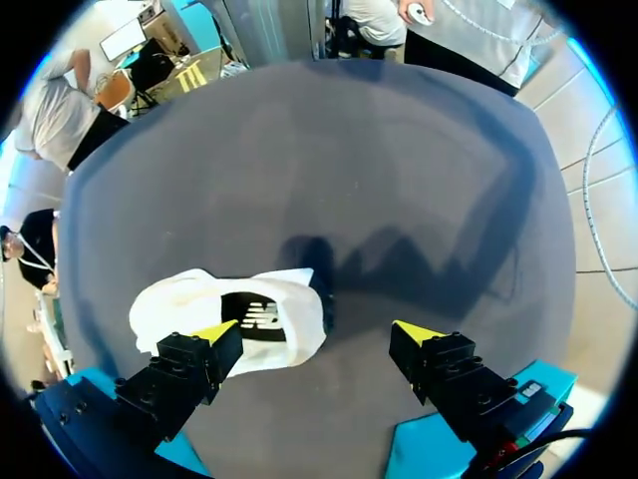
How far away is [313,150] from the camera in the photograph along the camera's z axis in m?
0.27

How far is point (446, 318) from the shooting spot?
23.5 centimetres

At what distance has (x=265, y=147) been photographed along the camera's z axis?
269 mm

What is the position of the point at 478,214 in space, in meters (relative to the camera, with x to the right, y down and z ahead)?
(0.242, -0.045, 0.245)

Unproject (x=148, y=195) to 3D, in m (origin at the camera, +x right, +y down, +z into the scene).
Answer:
(-0.297, -0.086, 0.275)

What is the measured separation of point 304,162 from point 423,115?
214 millimetres

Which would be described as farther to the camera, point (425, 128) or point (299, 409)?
point (425, 128)

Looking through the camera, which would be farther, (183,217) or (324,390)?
(183,217)

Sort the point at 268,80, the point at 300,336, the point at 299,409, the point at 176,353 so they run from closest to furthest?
the point at 176,353, the point at 300,336, the point at 299,409, the point at 268,80

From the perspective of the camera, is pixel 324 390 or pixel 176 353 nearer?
pixel 176 353

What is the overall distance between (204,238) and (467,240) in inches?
14.40

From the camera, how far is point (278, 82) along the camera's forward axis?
0.924ft

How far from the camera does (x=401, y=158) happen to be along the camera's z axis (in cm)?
25.8

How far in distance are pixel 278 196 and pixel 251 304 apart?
0.449ft

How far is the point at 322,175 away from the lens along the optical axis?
261mm

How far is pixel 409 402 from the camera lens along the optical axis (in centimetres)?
22.4

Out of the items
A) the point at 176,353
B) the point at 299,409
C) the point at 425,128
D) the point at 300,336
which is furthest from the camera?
the point at 425,128

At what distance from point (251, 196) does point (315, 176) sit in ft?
0.29

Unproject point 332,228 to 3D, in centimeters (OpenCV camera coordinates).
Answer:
(1.8, -2.0, 25.4)

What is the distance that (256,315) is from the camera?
207 mm

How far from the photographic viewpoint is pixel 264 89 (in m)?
0.28

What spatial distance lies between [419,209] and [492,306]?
7.84 inches

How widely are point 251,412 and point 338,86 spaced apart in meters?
0.54
